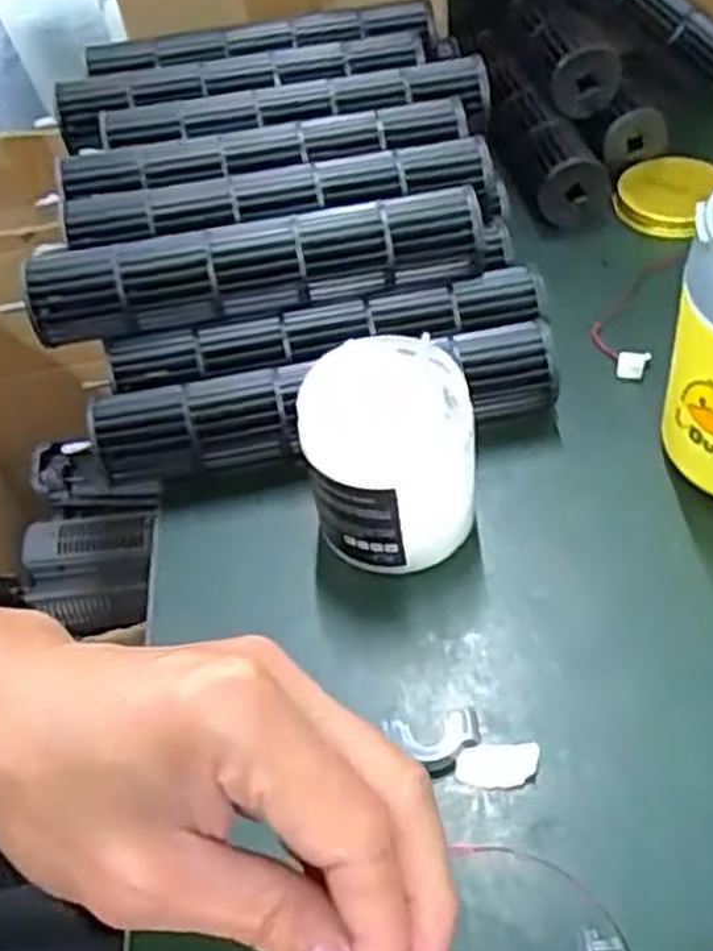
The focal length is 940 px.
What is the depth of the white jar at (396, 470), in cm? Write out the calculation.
Opposite edges: (389, 335), (389, 576)
True span ≈ 10.8 cm
Apparent span = 576 − 335 = 241 px
Distance from the camera = focal length × true span ÷ apparent span = 940 × 10.8 ÷ 241 = 42.1 cm
